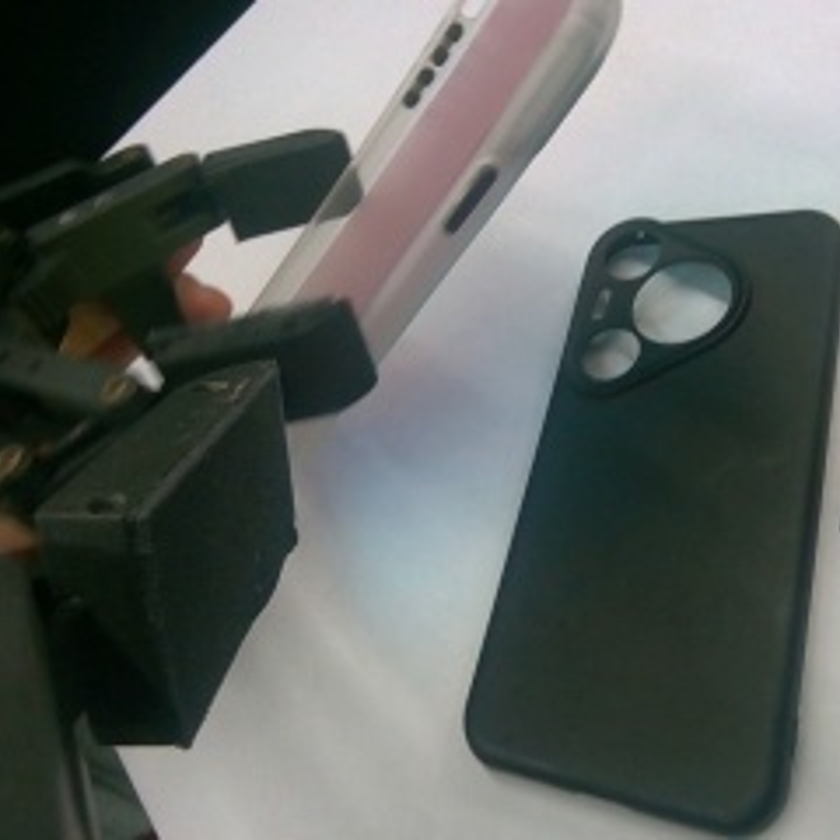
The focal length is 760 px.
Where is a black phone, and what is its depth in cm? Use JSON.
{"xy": [670, 526], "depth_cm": 18.7}
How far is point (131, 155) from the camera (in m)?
0.214
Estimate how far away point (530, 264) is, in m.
0.267
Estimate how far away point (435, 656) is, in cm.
21.1
